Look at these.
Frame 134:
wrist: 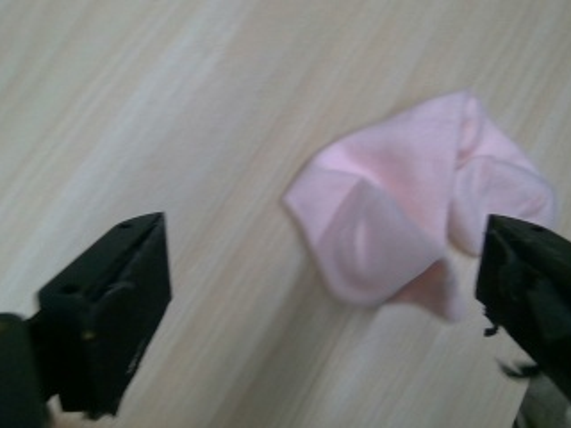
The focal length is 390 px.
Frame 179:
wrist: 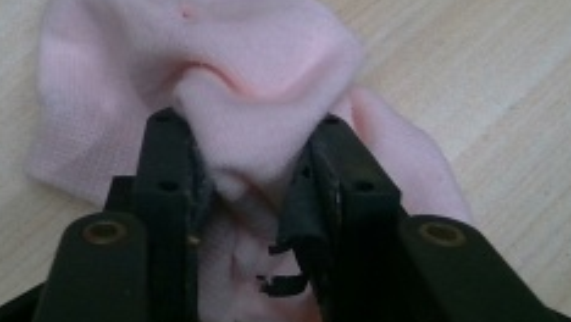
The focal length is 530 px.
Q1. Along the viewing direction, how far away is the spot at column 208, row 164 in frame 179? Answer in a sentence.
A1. The distance between the lens and the spot at column 208, row 164 in frame 179 is 8.7 cm.

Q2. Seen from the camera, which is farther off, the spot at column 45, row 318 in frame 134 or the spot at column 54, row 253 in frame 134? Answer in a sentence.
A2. Of the two, the spot at column 45, row 318 in frame 134 and the spot at column 54, row 253 in frame 134, the farther is the spot at column 54, row 253 in frame 134.

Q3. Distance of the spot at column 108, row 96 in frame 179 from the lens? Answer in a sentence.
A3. Measured from the camera, the spot at column 108, row 96 in frame 179 is 9.2 cm away.

